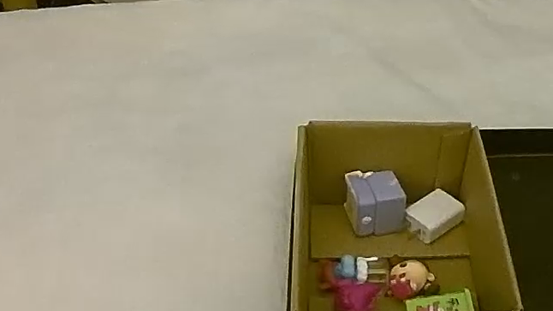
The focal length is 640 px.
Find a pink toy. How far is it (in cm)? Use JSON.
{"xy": [351, 289], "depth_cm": 47.4}
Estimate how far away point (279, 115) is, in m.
0.71
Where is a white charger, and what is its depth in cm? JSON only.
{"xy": [434, 218], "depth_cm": 54.9}
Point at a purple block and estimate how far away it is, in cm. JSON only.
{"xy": [374, 203], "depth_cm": 53.0}
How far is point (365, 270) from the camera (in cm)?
50.7
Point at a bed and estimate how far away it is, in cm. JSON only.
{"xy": [30, 156], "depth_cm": 65.5}
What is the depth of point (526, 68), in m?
0.80
